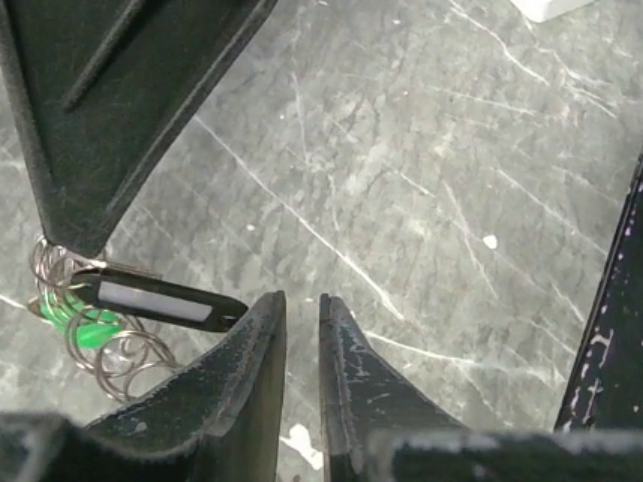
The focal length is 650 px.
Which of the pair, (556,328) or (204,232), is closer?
(556,328)

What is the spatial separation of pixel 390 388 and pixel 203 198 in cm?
38.1

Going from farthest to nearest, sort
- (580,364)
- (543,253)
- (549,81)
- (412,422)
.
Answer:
(549,81) > (543,253) > (580,364) > (412,422)

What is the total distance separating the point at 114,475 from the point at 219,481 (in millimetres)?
25

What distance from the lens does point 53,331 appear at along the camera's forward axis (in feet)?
1.356

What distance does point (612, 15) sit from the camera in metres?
0.523

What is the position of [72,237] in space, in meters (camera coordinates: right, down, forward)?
(-0.060, -0.001, 0.156)

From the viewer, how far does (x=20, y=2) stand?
0.440ft

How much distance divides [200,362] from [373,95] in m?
0.420

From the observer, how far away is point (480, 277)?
1.357ft

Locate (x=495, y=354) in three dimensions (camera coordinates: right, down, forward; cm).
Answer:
(10.4, 6.8, 38.8)

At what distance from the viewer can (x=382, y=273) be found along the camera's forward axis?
1.377 feet

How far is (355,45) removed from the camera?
20.61 inches

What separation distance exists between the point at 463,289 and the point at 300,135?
167 mm

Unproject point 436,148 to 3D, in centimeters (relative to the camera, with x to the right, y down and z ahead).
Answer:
(8.4, -6.7, 46.7)

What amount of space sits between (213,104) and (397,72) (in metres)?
0.146

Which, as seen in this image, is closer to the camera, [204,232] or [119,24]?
[119,24]

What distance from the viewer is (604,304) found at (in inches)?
15.69

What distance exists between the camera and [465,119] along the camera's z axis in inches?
18.85

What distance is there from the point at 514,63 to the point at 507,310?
8.36 inches

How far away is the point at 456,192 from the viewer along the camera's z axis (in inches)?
17.60

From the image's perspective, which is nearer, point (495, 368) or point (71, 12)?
point (71, 12)

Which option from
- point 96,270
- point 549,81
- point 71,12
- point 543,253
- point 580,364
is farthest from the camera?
point 549,81
